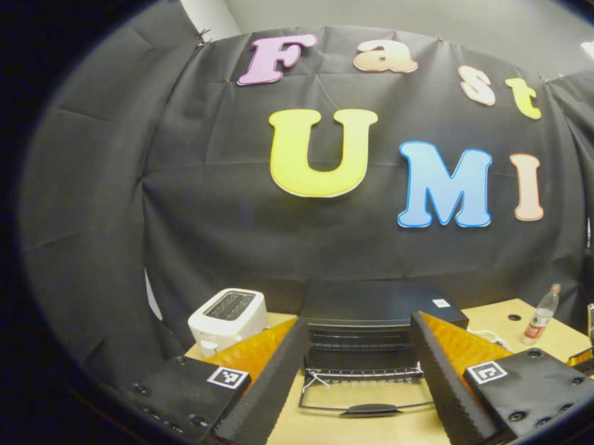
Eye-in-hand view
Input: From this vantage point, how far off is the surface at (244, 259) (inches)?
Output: Maybe 29.8 inches.
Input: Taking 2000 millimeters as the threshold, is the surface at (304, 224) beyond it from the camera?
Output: no
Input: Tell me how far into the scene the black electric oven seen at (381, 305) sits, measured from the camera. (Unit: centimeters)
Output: 43.2 centimeters, roughly.
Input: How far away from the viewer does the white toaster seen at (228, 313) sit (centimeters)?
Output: It's about 48.9 centimeters away.
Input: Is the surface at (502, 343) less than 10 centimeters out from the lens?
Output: no
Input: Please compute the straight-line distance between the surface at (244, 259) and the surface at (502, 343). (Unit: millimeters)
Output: Around 868 millimeters, point to point.
